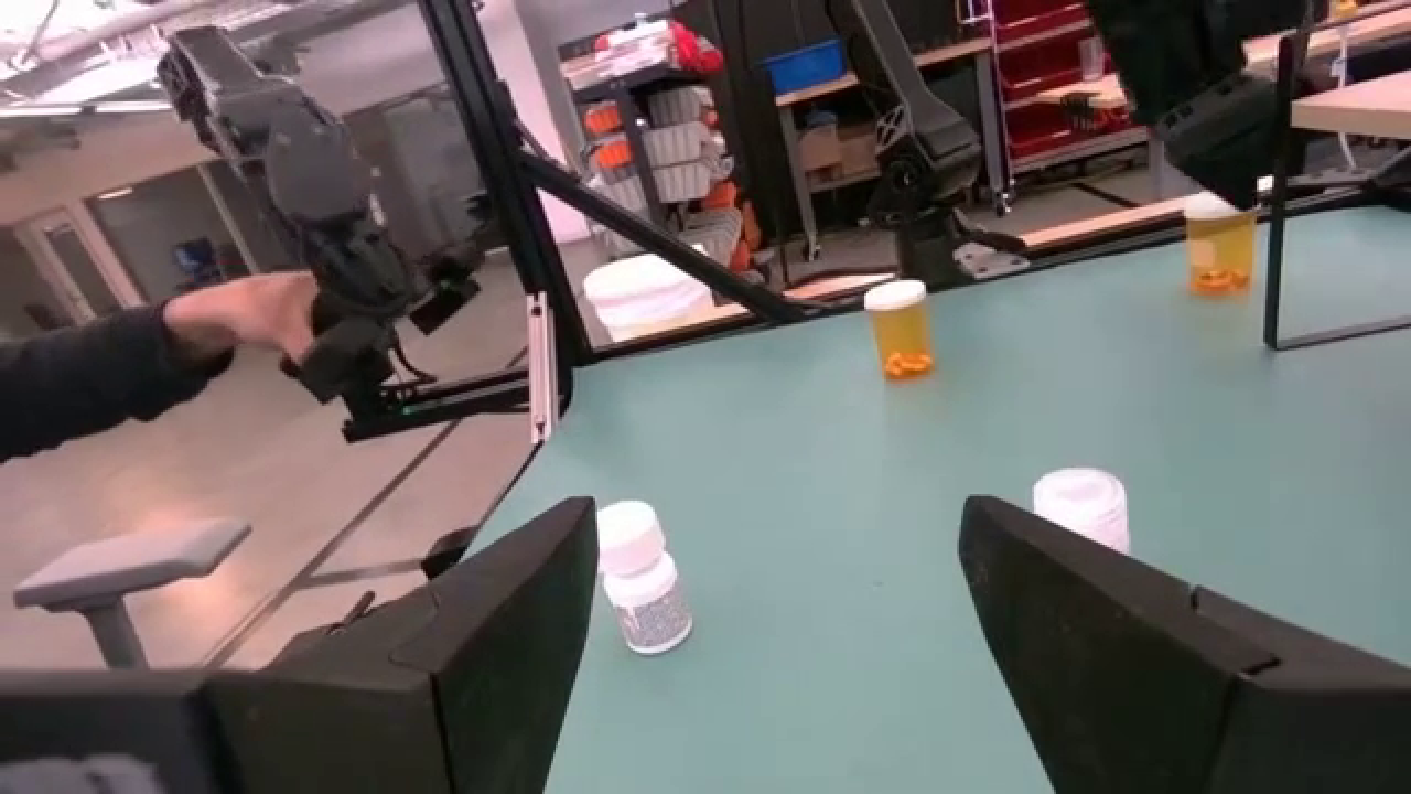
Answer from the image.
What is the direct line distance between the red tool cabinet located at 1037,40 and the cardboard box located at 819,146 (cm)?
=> about 115.5 cm
